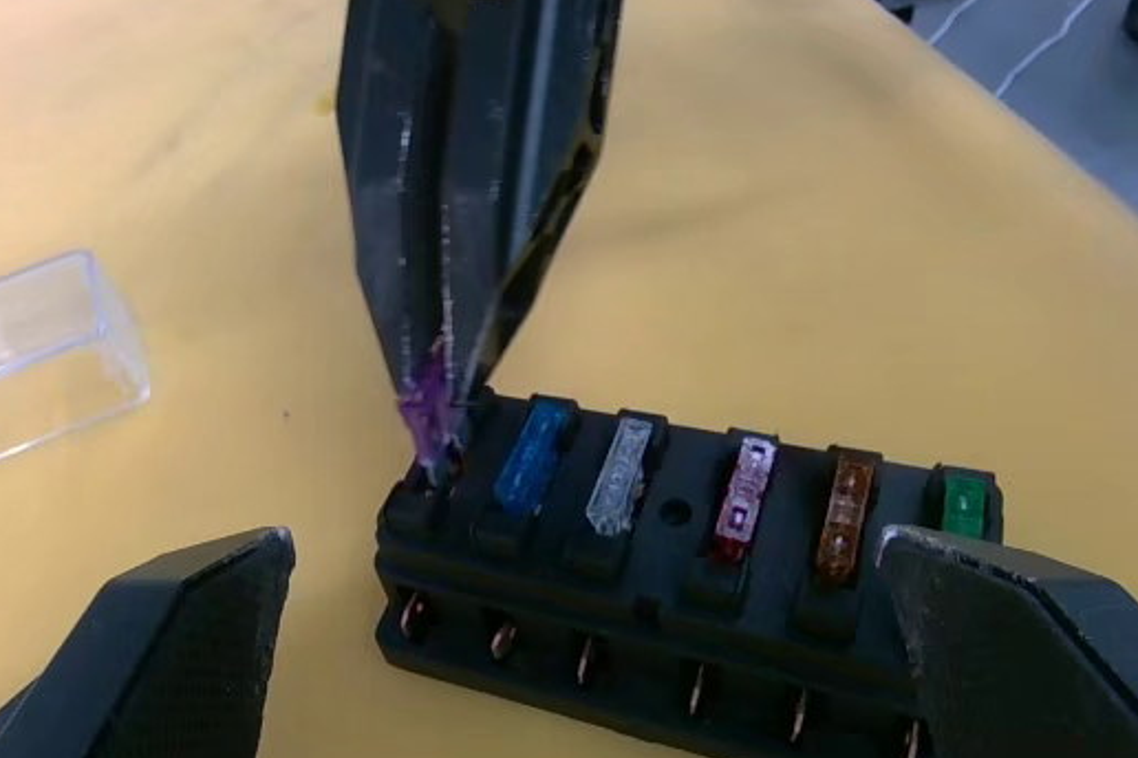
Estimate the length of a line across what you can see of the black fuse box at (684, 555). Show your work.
Physical size ≈ 4.9 cm
Endpoints: (650, 739), (707, 433)
Apparent size = √((707 - 650)² + (739 - 433)²) = 311 px
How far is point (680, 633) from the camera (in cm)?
12.8
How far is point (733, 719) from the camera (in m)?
0.132
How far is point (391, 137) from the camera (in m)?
0.108
